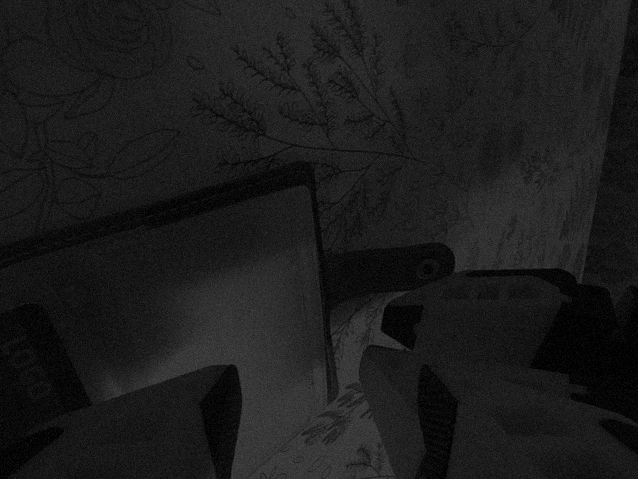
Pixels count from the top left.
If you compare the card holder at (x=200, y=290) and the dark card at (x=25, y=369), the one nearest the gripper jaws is the card holder.
